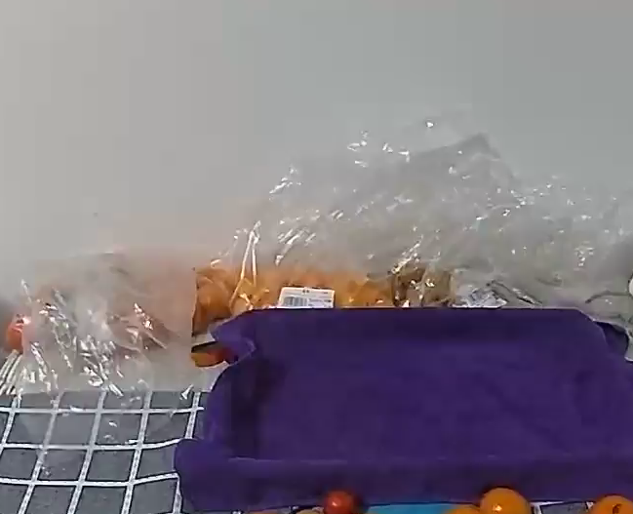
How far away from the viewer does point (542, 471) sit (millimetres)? 376
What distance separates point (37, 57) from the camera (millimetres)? 599
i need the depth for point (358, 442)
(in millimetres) 444
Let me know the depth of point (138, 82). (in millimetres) 622
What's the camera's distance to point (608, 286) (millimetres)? 633
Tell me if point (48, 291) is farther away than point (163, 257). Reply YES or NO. NO
